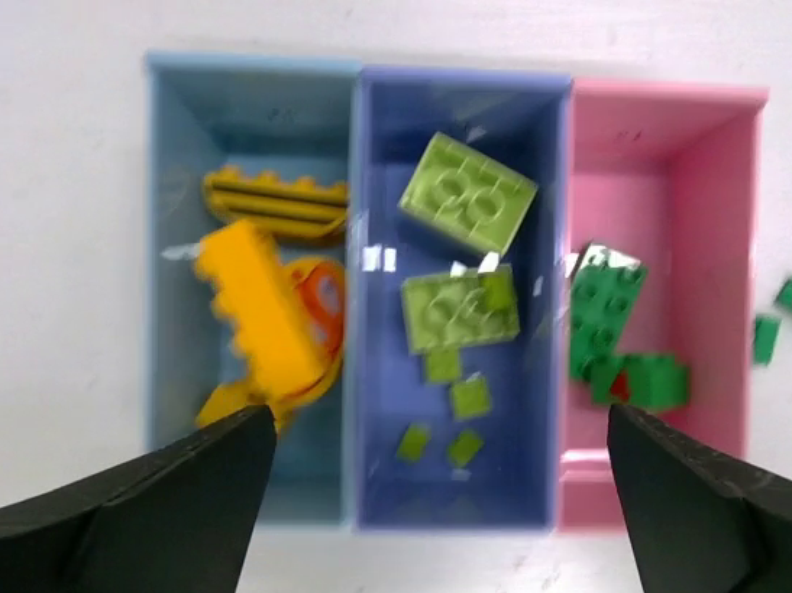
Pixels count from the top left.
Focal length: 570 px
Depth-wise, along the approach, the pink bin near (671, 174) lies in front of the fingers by 16cm.
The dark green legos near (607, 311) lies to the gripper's right.
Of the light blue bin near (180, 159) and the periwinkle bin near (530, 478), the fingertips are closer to the periwinkle bin.
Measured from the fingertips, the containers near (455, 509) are 9cm away.
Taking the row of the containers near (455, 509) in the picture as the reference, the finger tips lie above it.
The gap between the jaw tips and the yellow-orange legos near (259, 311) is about 9cm.
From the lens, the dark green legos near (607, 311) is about 27cm away.
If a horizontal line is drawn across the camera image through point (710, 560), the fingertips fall above it.
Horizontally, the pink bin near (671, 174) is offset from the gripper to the right.
